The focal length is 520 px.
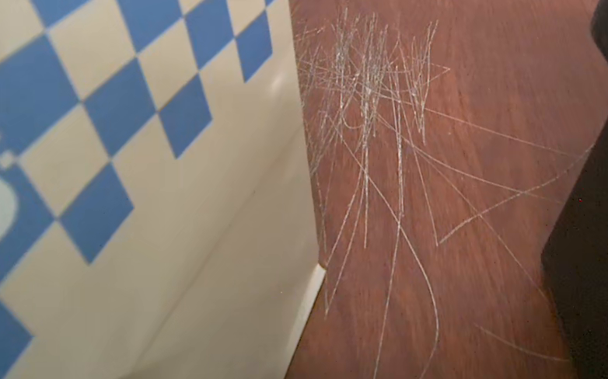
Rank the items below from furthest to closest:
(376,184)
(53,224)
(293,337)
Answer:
1. (376,184)
2. (293,337)
3. (53,224)

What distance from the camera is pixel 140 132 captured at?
9.3 cm

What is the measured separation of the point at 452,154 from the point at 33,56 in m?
0.195

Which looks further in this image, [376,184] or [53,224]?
[376,184]

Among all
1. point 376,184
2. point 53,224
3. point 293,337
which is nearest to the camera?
point 53,224

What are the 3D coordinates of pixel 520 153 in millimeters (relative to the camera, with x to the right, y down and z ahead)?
(103, -16, 236)

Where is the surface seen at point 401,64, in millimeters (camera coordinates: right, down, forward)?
(54, -64, 276)

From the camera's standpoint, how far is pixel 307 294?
18.8 centimetres

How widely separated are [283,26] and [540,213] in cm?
14.6

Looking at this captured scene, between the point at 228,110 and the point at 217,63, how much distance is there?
0.011 metres

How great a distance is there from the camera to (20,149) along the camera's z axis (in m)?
0.074

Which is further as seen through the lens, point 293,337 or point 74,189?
point 293,337

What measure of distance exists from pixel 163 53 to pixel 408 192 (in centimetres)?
15.0

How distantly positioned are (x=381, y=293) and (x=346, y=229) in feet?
0.097

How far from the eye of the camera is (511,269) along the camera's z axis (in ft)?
0.655

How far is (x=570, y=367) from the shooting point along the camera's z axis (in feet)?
0.578

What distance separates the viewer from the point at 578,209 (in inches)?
6.84

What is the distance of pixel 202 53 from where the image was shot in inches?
4.03

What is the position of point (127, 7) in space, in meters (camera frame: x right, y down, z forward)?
(-0.027, -0.027, 0.084)

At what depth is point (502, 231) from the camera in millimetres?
210

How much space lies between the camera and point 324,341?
7.36 inches

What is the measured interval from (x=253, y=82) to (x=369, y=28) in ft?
0.632
